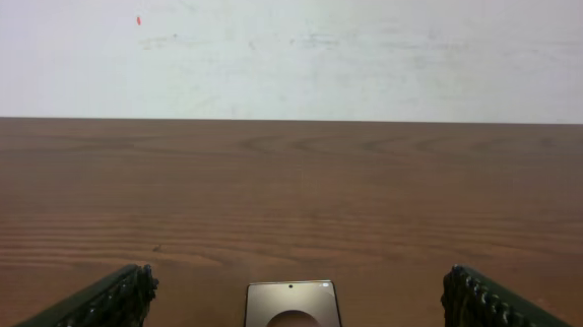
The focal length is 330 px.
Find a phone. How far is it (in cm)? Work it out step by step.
Location: (293, 323)
Opposite edges: (245, 315), (339, 315)
Span in the image = 339 - 245 = 94 px
Real span ~ 7.7 cm
Depth = focal length * real span / span in the image = 330 * 7.7 / 94 = 27.0 cm
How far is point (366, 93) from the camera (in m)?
0.607
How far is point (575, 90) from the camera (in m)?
0.643
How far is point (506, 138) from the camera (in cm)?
58.0
